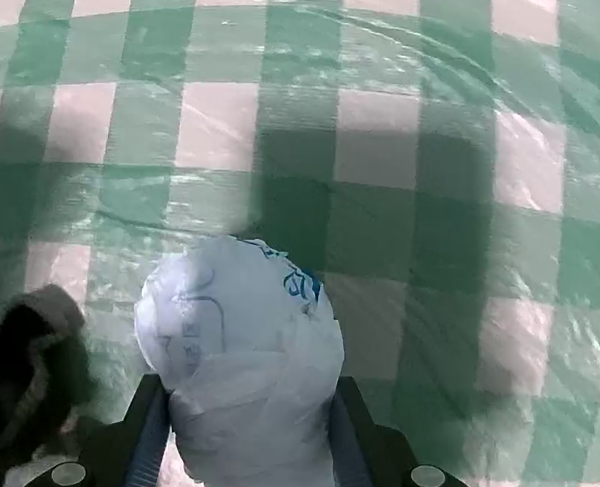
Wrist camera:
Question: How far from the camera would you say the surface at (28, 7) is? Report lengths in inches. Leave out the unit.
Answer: 7.0

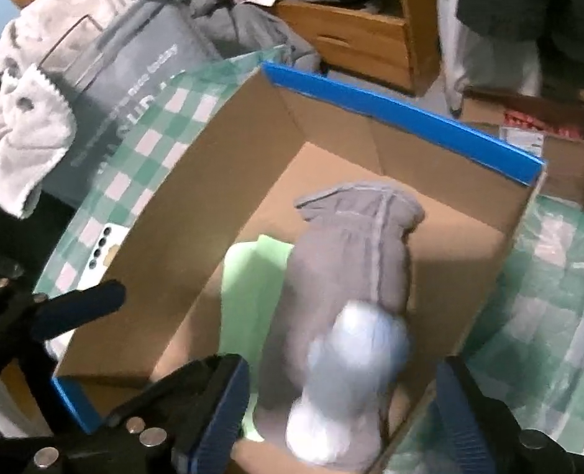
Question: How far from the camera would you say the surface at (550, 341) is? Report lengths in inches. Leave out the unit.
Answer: 8.7

